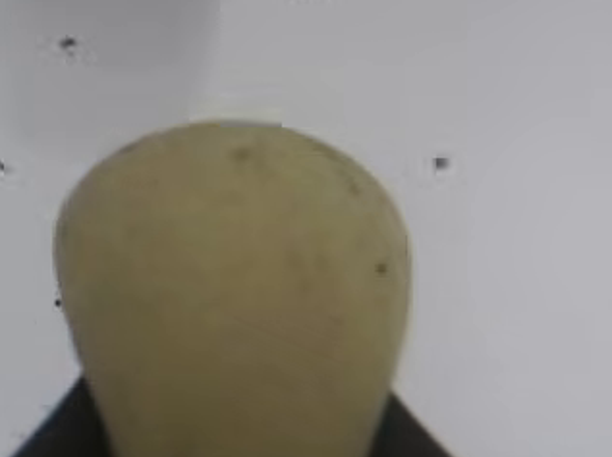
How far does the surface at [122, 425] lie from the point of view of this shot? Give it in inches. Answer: 3.6 in
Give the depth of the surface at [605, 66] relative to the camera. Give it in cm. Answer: 18.9 cm
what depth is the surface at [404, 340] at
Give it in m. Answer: 0.210 m
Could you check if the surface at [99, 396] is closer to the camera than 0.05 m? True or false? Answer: false
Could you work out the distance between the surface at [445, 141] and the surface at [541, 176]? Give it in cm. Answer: 2.1 cm
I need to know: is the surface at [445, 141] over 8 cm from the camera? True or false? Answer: true
